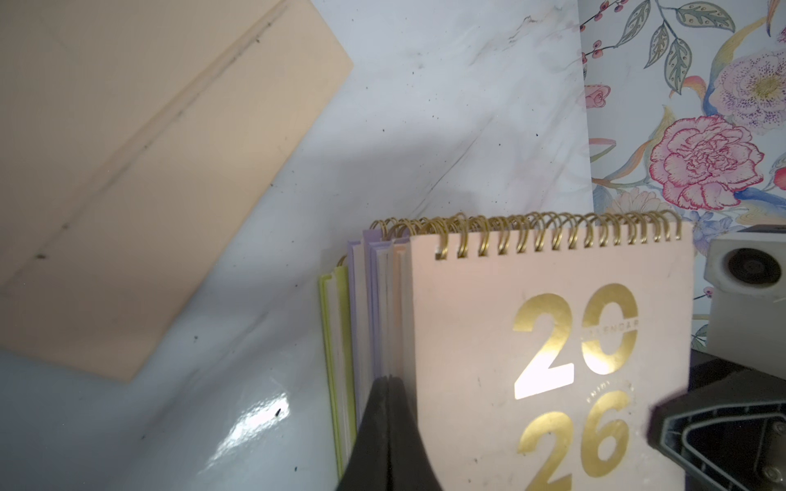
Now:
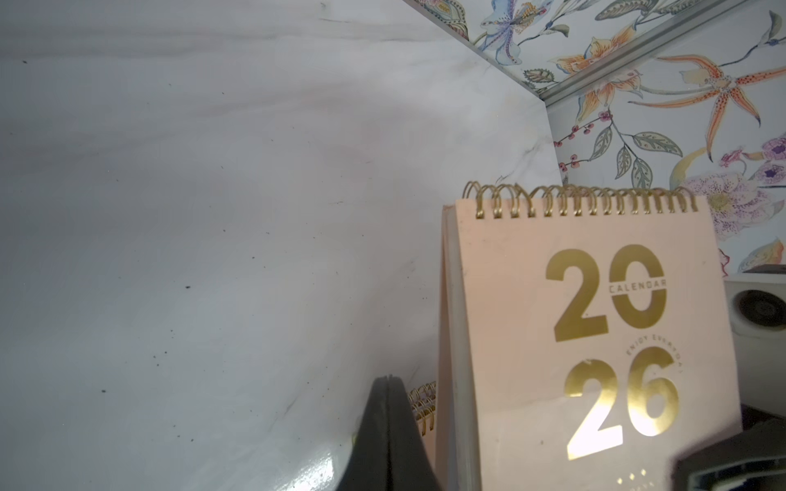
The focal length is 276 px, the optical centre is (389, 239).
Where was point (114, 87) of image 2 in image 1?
out of view
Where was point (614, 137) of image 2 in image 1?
[652, 12]
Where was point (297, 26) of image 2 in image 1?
out of view
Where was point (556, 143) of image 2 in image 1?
[580, 27]
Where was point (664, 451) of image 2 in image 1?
out of view
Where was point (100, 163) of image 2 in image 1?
out of view
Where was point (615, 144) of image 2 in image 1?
[652, 22]
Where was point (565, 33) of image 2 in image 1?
out of view
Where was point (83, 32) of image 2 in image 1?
out of view
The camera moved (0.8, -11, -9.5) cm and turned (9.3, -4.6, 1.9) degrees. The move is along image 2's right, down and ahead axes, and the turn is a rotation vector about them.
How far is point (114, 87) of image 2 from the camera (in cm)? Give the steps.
Match in image 1: out of view, so can't triangulate
Estimated depth ≈ 16.5 cm
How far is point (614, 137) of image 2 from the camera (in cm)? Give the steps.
Match in image 1: (652, 12)
Lens distortion: small, but non-square pixels can throw off triangulation
Estimated depth ≈ 62.8 cm
